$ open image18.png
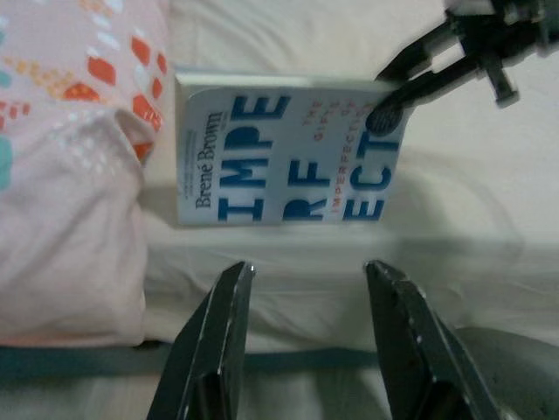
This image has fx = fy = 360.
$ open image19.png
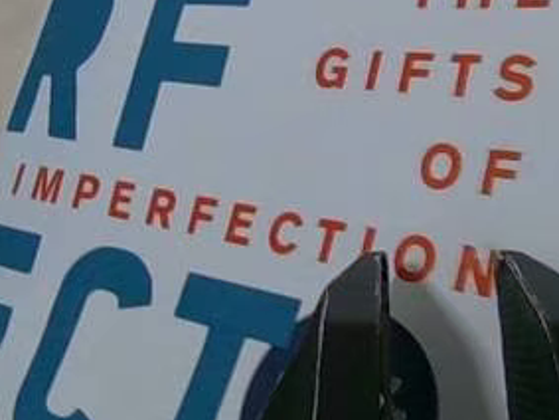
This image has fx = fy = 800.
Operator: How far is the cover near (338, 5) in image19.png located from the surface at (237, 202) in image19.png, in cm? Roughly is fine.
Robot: 4 centimetres.
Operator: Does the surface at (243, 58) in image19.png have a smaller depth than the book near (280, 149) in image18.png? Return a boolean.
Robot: True
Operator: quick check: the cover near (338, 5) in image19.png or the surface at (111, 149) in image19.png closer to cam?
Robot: The cover near (338, 5) in image19.png.
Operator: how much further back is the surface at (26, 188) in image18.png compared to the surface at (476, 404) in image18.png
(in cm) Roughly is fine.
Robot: 15 centimetres.
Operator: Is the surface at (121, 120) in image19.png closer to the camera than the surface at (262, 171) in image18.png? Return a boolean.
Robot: True
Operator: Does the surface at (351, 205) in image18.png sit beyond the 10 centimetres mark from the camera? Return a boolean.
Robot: True
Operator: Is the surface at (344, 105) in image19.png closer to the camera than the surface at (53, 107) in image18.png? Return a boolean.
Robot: True
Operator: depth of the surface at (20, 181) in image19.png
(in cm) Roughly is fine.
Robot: 18 centimetres.
